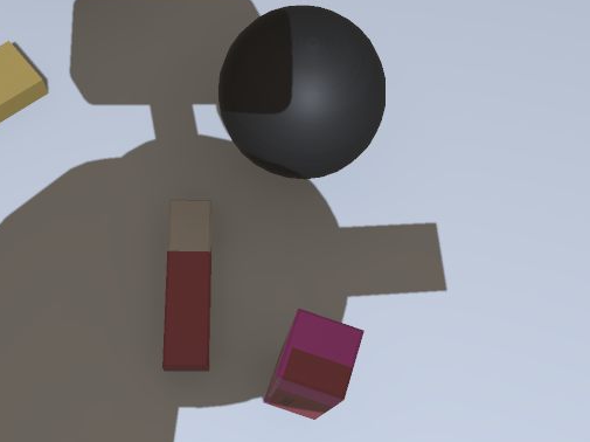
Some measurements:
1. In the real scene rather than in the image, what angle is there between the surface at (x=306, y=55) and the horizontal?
9°
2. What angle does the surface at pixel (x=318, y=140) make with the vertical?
27°
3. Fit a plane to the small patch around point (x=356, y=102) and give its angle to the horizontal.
49°
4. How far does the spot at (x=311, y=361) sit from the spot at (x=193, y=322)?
6 centimetres
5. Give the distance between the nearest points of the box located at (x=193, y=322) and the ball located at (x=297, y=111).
2 centimetres
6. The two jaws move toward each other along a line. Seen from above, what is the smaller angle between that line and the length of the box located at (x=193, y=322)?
89°
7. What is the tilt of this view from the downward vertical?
23°
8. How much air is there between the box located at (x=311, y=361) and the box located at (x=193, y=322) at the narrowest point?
2 centimetres
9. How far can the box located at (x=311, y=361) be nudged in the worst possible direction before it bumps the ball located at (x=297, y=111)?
5 centimetres
